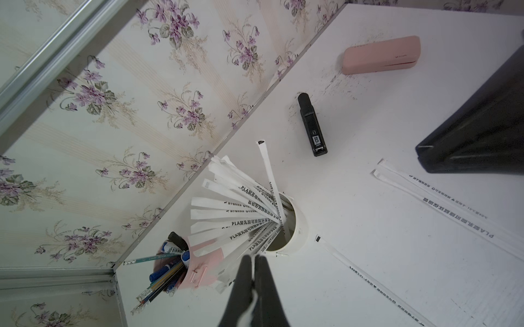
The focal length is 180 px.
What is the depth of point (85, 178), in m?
0.432
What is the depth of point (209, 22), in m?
0.438
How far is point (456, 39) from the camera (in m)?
0.424
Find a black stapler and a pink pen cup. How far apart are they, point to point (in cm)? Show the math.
Black stapler: pixel (312, 127), depth ≈ 43.4 cm
Pink pen cup: pixel (204, 271), depth ≈ 37.3 cm
Gap across the image ≈ 37.0 cm
Depth gap = 43.4 − 37.3 = 6.1 cm
Total distance = √(gap across the image² + depth gap²) = √(37.0² + 6.1²) = 37.5 cm
